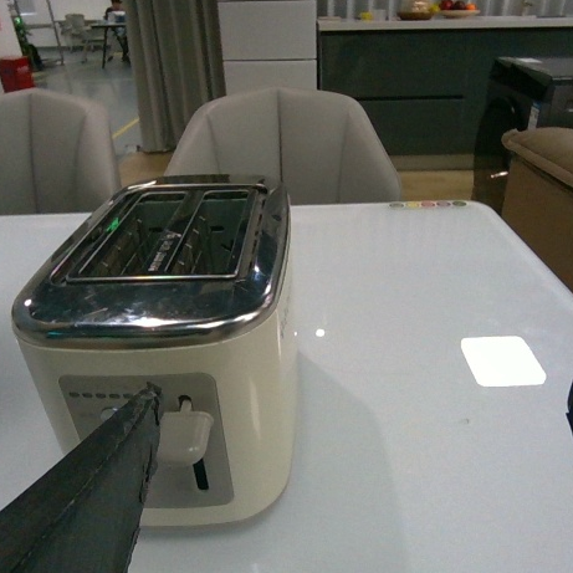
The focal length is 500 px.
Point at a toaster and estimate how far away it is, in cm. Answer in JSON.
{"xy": [165, 292], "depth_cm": 26.9}
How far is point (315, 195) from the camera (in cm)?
105.3
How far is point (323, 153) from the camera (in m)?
1.03
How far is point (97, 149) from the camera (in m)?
0.98
